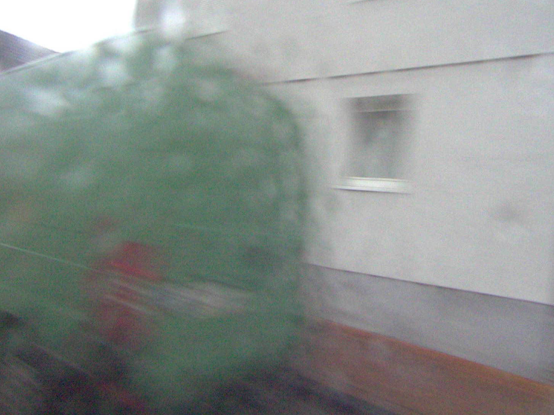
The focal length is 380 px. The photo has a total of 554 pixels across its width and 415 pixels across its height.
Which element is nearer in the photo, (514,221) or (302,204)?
(302,204)

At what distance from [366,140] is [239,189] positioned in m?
3.73

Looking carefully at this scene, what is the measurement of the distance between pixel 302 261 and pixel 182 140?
1407 millimetres

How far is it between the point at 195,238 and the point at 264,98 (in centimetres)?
109

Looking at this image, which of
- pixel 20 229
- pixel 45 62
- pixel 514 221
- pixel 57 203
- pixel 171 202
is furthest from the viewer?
pixel 514 221

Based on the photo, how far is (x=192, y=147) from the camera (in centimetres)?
208

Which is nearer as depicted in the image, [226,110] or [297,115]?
[226,110]

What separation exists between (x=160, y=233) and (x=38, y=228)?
770 mm

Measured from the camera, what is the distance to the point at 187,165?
6.69 ft

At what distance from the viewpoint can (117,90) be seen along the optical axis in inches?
78.2

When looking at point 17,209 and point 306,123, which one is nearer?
point 17,209

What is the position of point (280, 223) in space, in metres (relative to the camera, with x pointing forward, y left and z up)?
(2.70, -0.02, -0.11)

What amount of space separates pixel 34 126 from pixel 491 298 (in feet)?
15.3

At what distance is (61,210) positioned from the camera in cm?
204

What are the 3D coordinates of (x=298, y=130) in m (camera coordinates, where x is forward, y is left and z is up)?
(2.94, -0.16, 0.57)

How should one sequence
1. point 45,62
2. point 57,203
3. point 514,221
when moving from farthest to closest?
1. point 514,221
2. point 45,62
3. point 57,203

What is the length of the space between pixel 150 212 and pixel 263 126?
1072mm

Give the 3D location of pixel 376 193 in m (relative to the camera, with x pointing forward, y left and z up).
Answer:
(5.09, -1.35, 0.18)

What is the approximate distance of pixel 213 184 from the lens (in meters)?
2.15

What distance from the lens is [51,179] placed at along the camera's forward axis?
2.13 meters

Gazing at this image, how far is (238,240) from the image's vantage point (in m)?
2.29

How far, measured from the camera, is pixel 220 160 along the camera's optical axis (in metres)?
2.25

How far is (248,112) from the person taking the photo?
7.95 ft
